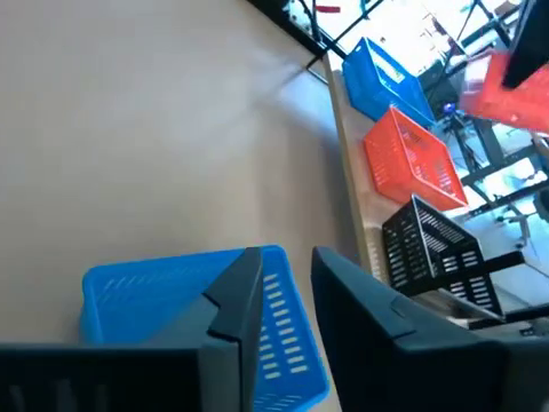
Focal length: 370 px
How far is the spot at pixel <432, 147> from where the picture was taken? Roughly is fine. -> Approximately 0.53 m
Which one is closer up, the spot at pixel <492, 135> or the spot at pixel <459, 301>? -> The spot at pixel <459, 301>
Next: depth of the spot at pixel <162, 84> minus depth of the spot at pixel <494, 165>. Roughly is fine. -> Approximately -2.43 m
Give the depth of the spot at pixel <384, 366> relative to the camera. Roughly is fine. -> Approximately 0.06 m
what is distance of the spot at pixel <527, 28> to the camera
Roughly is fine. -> Approximately 0.31 m
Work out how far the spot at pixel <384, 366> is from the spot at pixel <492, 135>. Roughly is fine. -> Approximately 3.36 m
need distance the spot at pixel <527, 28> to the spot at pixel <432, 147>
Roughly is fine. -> Approximately 0.23 m
